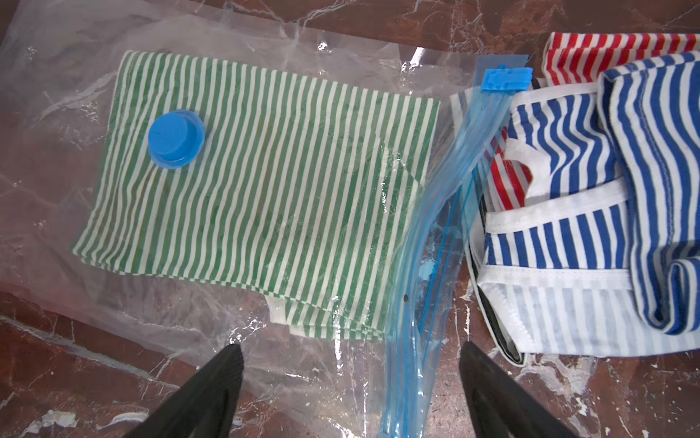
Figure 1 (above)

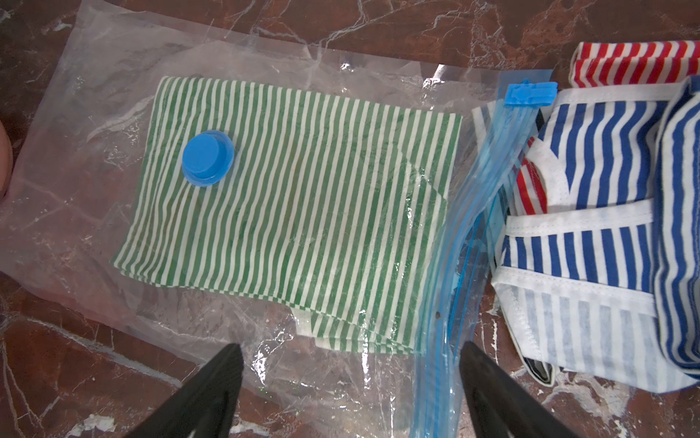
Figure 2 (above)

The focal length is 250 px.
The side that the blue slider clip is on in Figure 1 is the right.
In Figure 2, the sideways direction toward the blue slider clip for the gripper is right.
